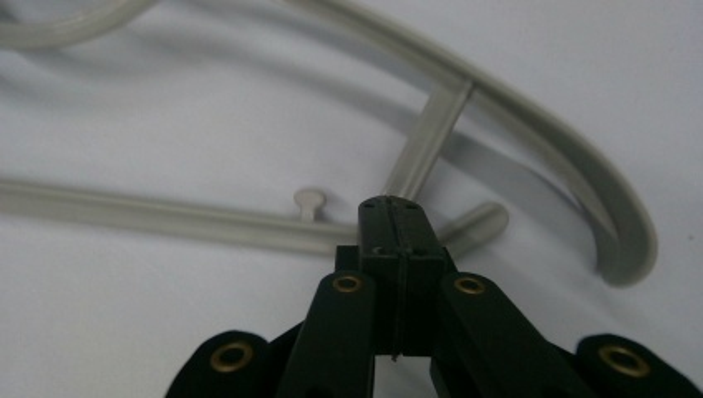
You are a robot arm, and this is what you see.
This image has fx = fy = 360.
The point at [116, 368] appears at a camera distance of 11 centimetres.
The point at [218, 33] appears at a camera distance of 15 centimetres.
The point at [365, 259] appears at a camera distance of 7 centimetres.
